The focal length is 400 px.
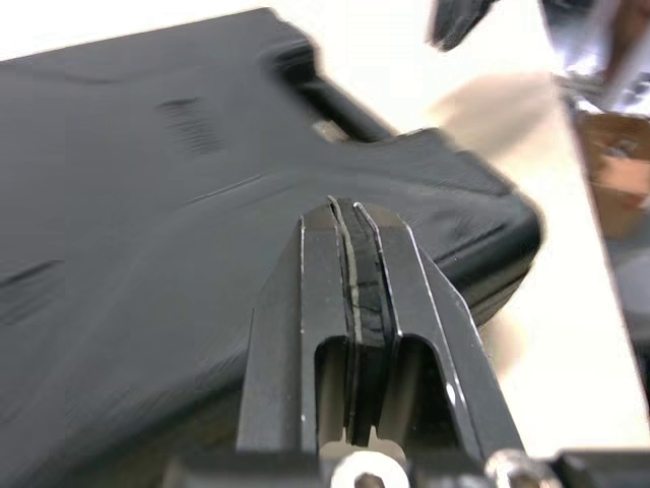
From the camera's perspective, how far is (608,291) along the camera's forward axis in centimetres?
18.3

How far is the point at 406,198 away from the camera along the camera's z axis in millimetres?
139

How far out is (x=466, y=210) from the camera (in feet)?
0.443

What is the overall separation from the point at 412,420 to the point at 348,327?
1.7 cm

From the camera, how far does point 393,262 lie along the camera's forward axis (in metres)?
0.067

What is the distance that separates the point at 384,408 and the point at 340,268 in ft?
0.076

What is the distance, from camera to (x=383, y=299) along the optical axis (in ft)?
0.204

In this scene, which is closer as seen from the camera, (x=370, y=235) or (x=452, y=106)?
(x=370, y=235)

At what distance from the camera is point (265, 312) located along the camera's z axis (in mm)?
61

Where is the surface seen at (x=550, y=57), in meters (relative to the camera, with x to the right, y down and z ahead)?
(0.217, -0.179, 0.378)

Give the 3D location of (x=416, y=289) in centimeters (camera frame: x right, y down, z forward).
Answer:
(1.4, 0.7, 6.3)

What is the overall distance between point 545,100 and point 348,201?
12.33 inches

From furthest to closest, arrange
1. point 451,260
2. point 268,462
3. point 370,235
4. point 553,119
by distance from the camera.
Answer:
1. point 553,119
2. point 451,260
3. point 370,235
4. point 268,462

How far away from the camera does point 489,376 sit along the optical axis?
0.055 metres

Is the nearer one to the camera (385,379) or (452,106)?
(385,379)

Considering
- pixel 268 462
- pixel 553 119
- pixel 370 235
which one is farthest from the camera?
pixel 553 119

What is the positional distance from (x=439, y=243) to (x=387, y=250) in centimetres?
6.0

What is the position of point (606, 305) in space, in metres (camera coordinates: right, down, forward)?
(0.128, 0.028, 0.178)

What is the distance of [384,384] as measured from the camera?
6.0cm

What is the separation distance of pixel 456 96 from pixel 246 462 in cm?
33.5

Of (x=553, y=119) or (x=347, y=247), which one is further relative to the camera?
(x=553, y=119)

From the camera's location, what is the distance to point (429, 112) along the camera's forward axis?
30.7 cm
